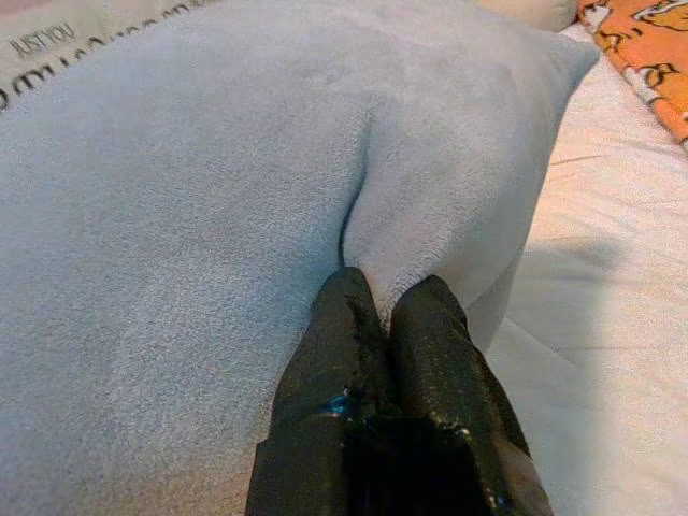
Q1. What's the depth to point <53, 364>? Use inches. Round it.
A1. About 3 in

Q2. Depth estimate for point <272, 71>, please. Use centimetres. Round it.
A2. About 13 cm

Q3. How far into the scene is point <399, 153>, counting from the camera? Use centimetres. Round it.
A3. About 11 cm

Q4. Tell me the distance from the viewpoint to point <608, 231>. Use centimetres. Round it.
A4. About 39 cm

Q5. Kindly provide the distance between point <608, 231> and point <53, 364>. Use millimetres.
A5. About 434 mm

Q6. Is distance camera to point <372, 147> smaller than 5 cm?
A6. No

